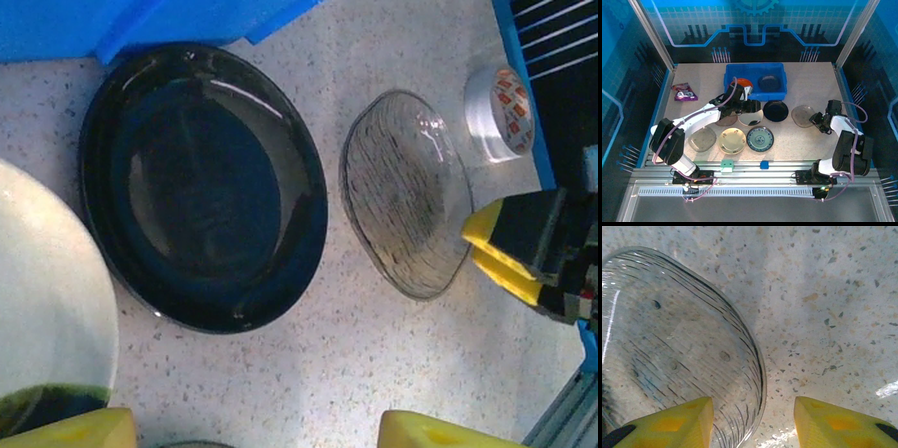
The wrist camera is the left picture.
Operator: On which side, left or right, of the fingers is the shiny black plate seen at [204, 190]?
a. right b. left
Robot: b. left
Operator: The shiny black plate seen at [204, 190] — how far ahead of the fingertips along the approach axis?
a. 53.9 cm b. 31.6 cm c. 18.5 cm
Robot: c. 18.5 cm
